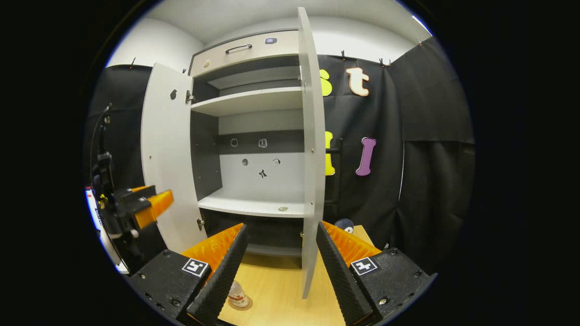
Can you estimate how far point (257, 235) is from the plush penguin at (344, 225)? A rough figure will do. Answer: The distance separating the plush penguin at (344, 225) and point (257, 235) is roughly 15 in.
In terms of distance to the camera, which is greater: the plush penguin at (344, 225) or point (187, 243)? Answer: From the camera's viewpoint, the farther of the plush penguin at (344, 225) and point (187, 243) is the plush penguin at (344, 225).
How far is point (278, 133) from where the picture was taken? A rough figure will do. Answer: The distance from the camera to point (278, 133) is 27 in.
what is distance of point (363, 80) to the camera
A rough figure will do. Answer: Point (363, 80) has a depth from the camera of 33 in.
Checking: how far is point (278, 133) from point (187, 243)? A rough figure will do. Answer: The distance from point (278, 133) to point (187, 243) is 26 in.
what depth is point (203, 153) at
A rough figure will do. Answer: Judging by eye, point (203, 153) is 24 in from the camera.
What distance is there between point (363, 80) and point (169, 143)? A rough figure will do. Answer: The direct distance between point (363, 80) and point (169, 143) works out to 47 in.
